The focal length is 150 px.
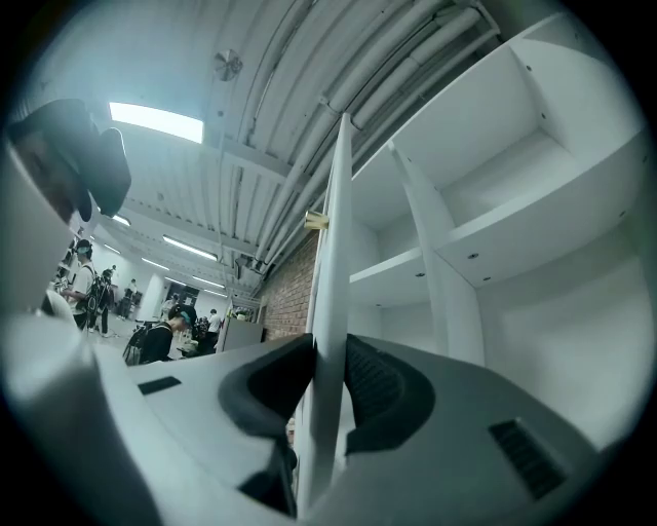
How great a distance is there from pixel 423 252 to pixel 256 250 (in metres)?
3.010

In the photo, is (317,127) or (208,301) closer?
(317,127)

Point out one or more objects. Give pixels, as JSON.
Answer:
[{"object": "open shelves", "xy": [482, 236]}]

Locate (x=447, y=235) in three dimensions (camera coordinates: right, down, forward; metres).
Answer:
(0.134, -0.029, 0.148)

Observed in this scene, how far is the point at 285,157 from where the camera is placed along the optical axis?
1.269 metres

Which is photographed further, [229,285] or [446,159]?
[229,285]

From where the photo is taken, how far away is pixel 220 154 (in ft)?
3.353

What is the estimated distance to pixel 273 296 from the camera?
7.326ft

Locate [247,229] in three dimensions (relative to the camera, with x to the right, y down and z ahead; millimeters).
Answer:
(-1303, -522, 2361)

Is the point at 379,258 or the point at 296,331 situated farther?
the point at 296,331

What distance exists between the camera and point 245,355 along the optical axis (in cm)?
6.7

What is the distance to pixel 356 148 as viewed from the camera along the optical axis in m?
0.839

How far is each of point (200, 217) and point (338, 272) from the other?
2.981 meters

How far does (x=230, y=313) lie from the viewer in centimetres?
223.4

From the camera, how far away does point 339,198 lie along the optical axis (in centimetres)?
12.5

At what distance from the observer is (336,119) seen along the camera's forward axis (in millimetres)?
700

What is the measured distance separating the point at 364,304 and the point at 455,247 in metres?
0.301

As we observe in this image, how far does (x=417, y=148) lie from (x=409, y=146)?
0.022 metres
